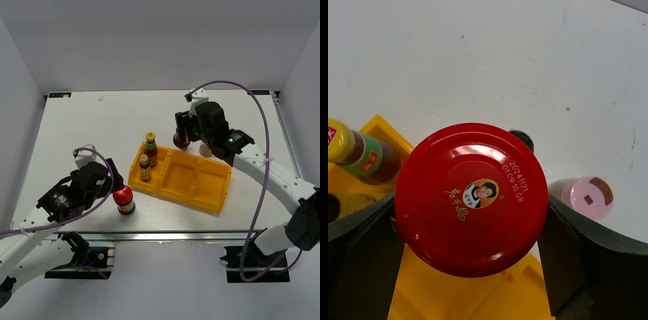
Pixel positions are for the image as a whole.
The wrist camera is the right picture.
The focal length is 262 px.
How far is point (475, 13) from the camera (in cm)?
43.7
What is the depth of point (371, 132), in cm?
31.7
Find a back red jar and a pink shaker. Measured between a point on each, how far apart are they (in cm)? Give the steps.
Back red jar: at (470, 187), depth ≈ 10.8 cm
Pink shaker: at (589, 197), depth ≈ 27.3 cm
Gap in the image plane ≈ 11.9 cm
Depth gap = 27.3 − 10.8 = 16.5 cm
Distance = √(gap in the image plane² + depth gap²) = √(11.9² + 16.5²) = 20.3 cm
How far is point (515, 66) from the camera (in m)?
0.419
